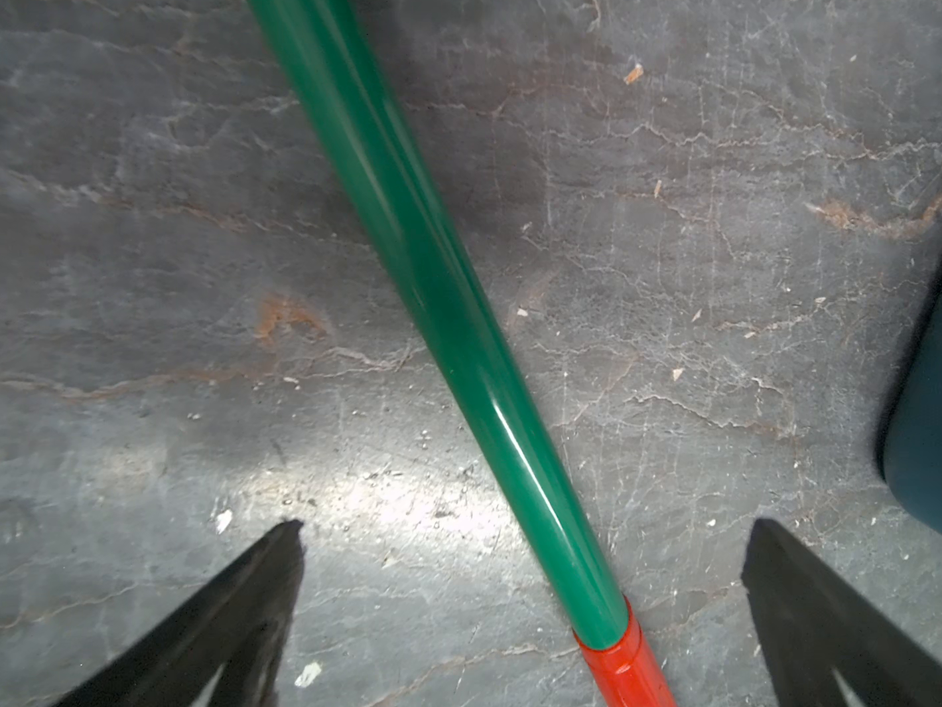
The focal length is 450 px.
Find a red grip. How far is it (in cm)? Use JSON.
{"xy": [629, 680], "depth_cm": 16.8}
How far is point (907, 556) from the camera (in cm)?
28.6
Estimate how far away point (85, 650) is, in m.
0.122
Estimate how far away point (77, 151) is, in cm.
10.7
